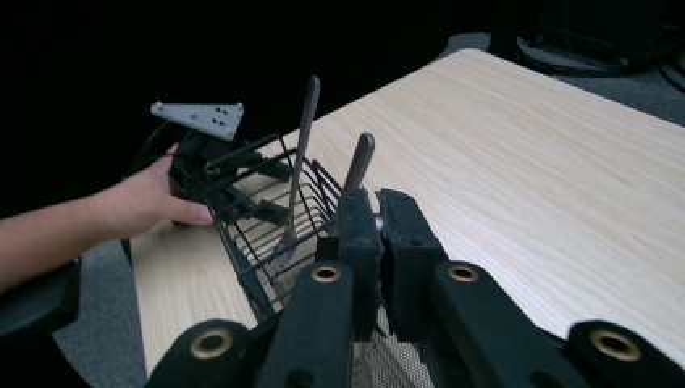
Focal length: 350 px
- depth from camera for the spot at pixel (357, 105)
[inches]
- About 21.3 inches
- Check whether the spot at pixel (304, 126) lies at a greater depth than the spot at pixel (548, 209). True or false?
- False
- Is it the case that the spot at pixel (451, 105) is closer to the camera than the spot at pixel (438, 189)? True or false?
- False
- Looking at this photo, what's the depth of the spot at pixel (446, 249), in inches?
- About 13.4 inches
